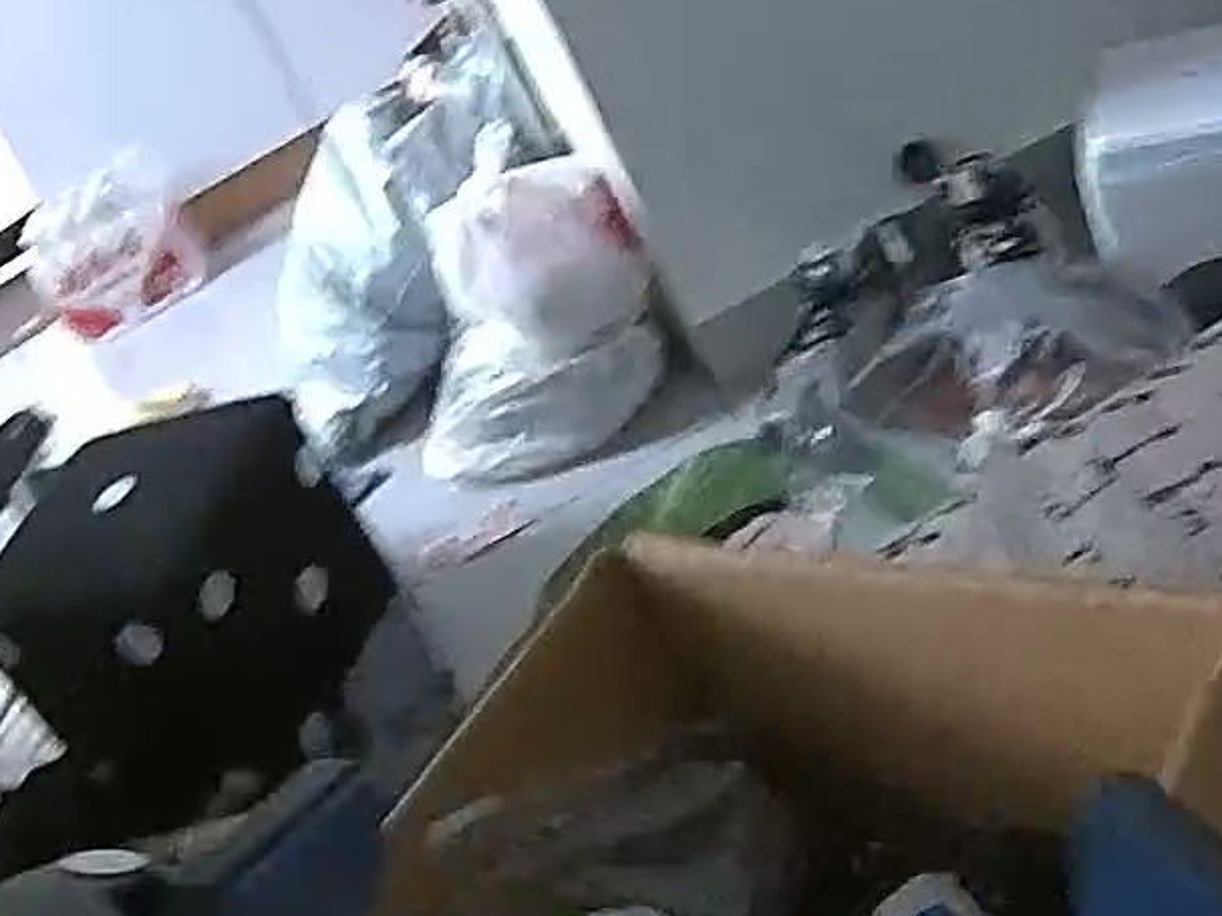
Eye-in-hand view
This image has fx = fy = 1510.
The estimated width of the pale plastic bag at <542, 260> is 20.7 cm.
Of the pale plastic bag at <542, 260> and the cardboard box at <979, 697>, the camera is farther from the pale plastic bag.
